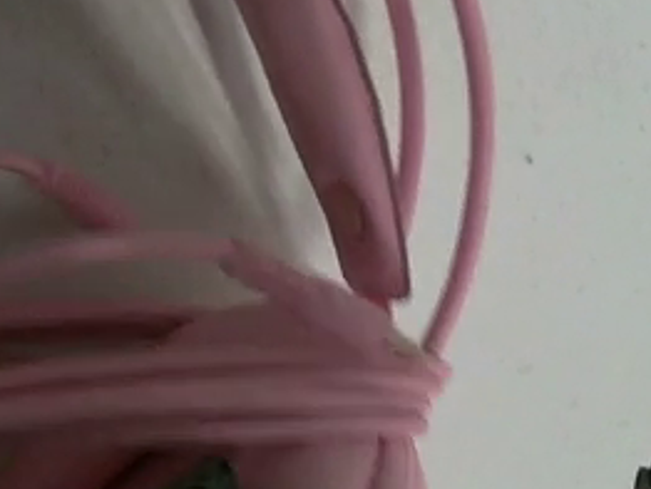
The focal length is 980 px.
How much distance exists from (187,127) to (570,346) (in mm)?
144

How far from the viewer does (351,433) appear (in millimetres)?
158

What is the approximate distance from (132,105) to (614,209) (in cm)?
15.1

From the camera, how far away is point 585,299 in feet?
0.97

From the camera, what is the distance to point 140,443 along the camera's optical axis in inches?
6.51

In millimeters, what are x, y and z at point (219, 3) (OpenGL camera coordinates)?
(-22, 51, -216)

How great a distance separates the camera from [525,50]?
26.0 centimetres

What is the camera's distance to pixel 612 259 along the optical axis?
0.977ft

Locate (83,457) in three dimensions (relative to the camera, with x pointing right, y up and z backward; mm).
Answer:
(-41, -36, -169)

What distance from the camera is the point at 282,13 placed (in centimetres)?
18.0

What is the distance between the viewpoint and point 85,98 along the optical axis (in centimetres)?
20.8

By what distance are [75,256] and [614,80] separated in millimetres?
158

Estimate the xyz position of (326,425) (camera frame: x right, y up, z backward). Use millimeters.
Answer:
(0, -29, -157)

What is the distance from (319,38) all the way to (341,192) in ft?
0.10

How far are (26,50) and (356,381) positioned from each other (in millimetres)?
96

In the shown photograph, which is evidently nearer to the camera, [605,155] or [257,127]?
[257,127]

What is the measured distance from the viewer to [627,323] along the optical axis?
12.19 inches

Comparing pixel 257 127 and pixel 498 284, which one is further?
pixel 498 284

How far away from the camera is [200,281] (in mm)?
231

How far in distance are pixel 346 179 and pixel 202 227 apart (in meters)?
0.05
